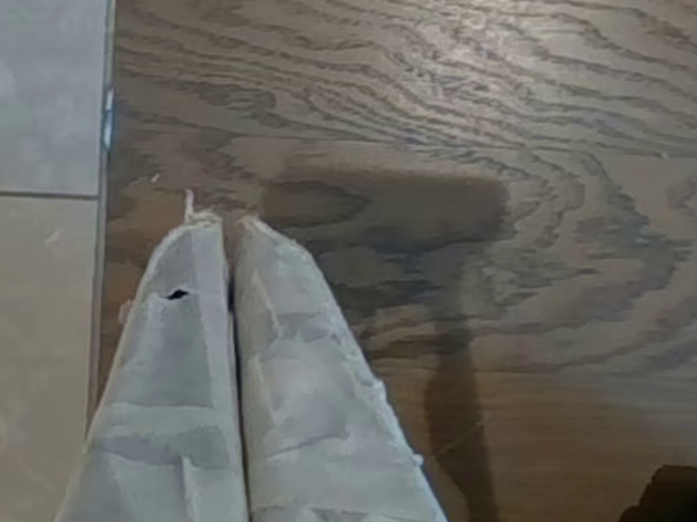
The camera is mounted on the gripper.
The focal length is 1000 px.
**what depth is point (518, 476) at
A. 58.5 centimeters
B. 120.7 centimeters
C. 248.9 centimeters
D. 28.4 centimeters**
A

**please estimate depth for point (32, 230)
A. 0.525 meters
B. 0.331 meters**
A

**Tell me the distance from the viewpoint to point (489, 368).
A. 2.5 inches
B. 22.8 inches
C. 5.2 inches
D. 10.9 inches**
B

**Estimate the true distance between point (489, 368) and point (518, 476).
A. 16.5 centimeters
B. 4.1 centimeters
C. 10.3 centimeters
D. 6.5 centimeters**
D

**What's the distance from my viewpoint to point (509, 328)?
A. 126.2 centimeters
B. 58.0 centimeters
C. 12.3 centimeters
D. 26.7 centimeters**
B

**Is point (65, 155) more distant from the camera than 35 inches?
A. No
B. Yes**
A

